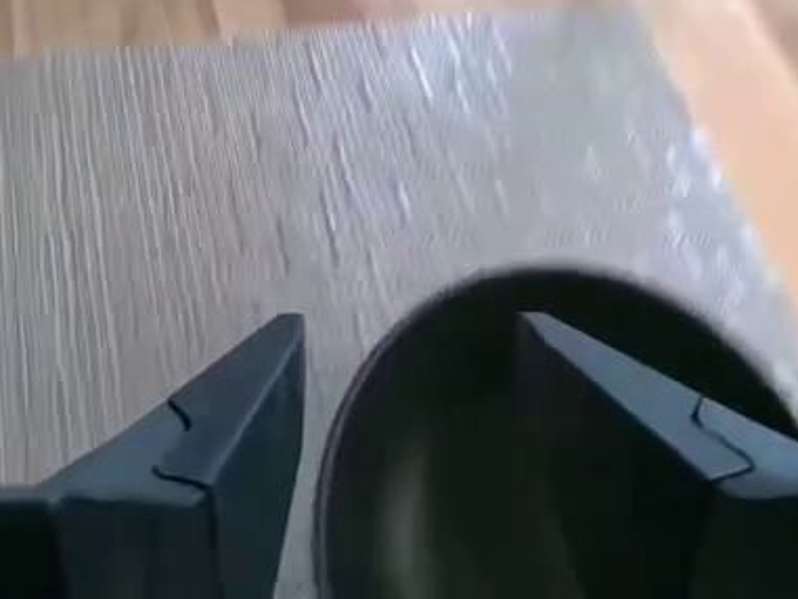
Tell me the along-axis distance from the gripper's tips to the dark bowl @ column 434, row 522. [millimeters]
roughly 70 millimeters
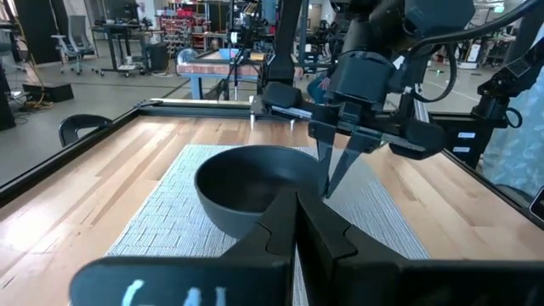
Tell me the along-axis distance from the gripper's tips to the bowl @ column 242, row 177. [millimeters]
roughly 247 millimeters
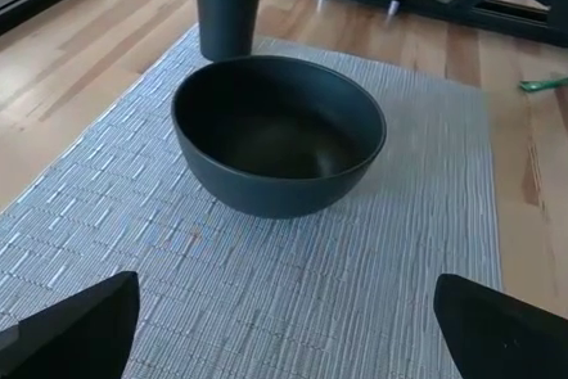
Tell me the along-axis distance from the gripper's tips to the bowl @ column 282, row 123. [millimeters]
roughly 276 millimeters
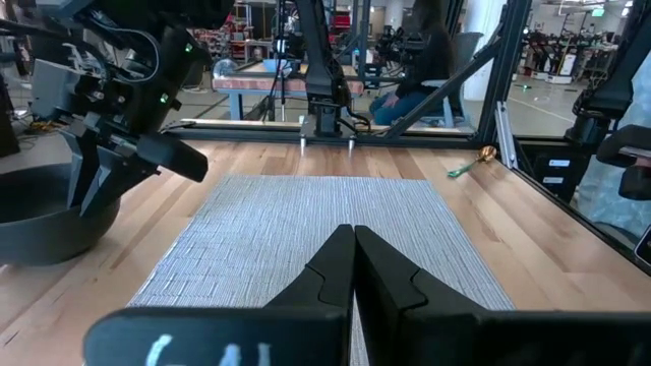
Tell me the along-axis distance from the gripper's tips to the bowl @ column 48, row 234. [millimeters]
roughly 181 millimeters
